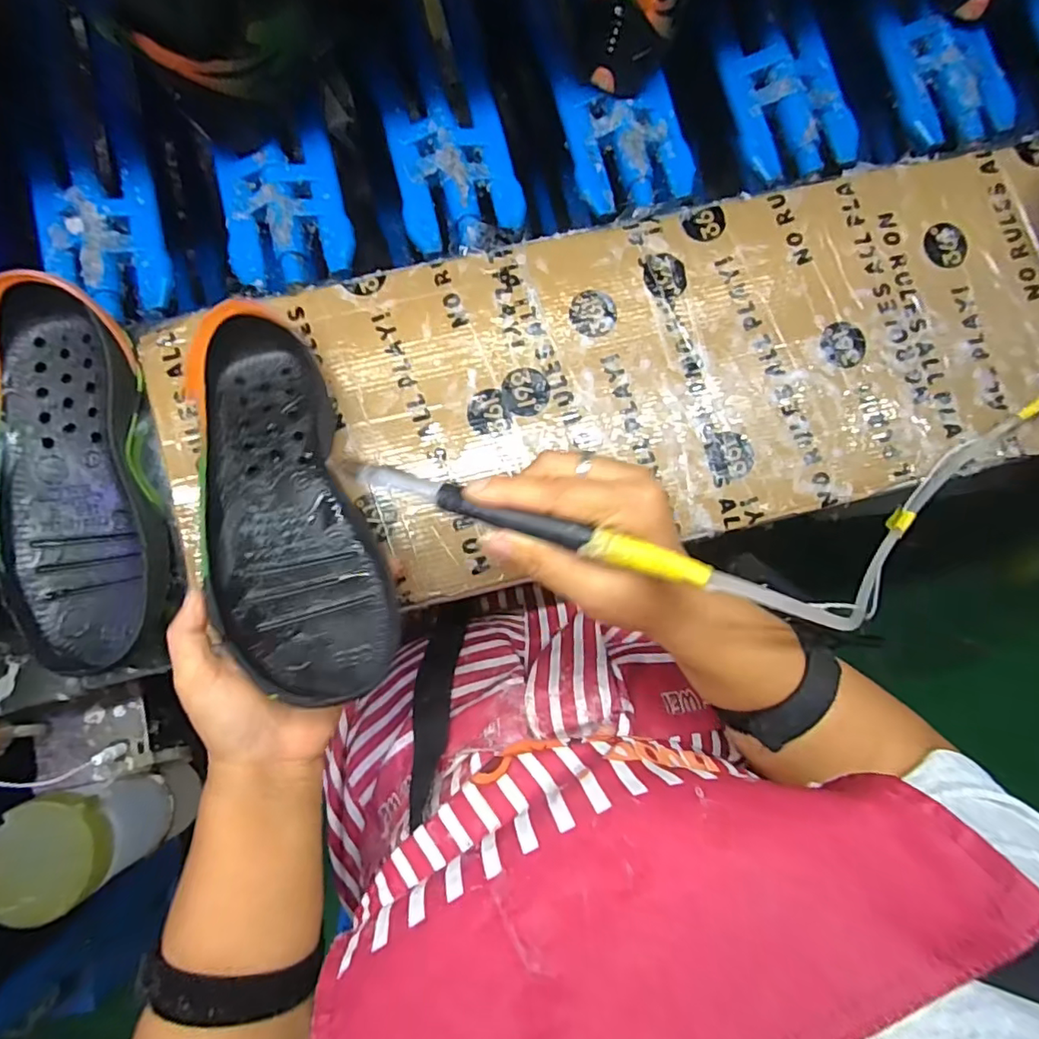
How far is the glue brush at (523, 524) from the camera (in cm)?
24.8
